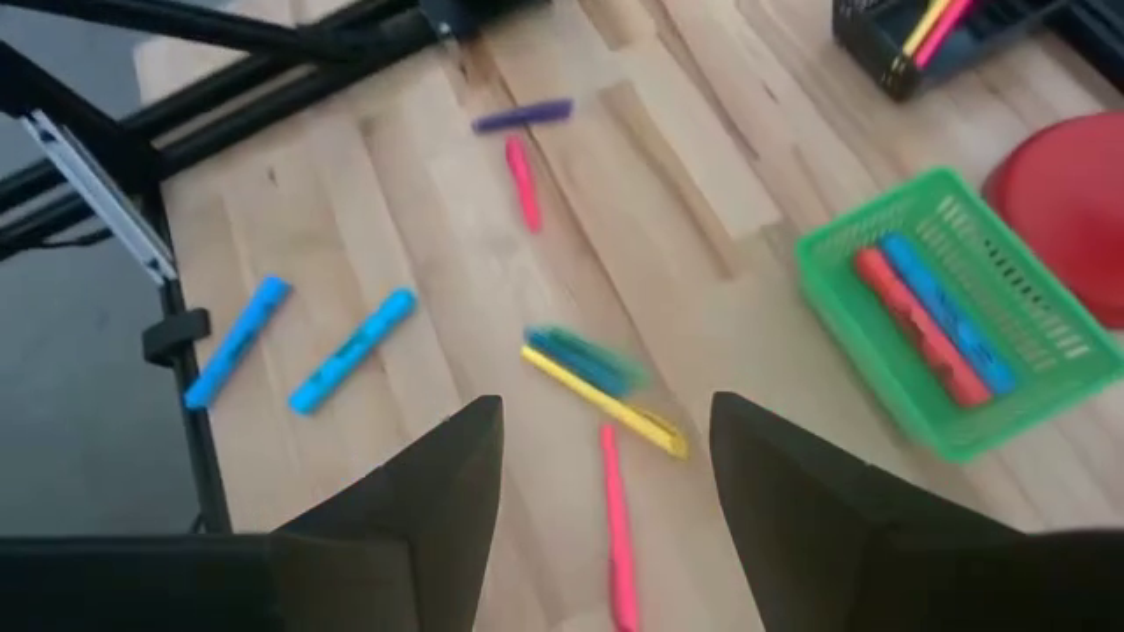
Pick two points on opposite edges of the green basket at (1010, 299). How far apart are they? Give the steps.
Actual size ~ 15.4 cm
Edge pixels: (870, 201), (1038, 424)
Size in the image = sqrt((1038 - 870)**2 + (424 - 201)**2) = 279 px
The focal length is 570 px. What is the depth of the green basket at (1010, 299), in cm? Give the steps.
Distance = focal length * actual size / size in the image = 570 * 15.4 / 279 = 31.5 cm
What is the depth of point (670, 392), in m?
0.40
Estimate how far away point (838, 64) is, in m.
0.45
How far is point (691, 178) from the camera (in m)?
0.45
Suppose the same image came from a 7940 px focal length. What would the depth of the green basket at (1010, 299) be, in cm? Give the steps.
Distance = focal length * actual size / size in the image = 7940 * 15.4 / 279 = 438.3 cm
